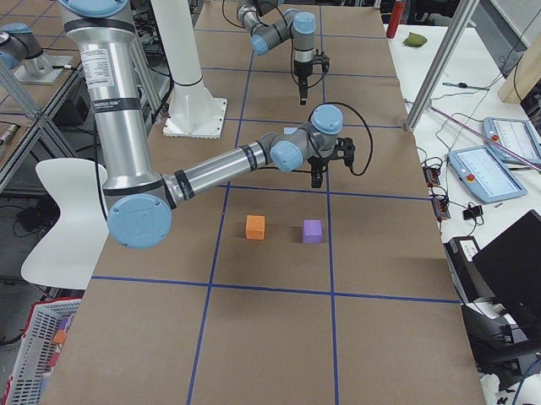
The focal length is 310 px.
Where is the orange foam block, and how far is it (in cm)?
(255, 224), 107.6 cm
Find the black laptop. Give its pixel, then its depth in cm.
(509, 266), 87.7 cm
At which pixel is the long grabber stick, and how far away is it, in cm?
(439, 112), 165.1 cm
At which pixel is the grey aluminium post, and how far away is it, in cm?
(444, 59), 113.8 cm
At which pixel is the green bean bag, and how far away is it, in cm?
(413, 39), 203.9 cm
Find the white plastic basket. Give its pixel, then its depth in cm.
(32, 367), 149.7 cm
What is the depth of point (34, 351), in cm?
153.1
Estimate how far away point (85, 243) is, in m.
1.553
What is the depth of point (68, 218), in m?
1.616
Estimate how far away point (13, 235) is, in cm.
194.1
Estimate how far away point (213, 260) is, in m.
1.069
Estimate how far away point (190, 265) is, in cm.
106.0
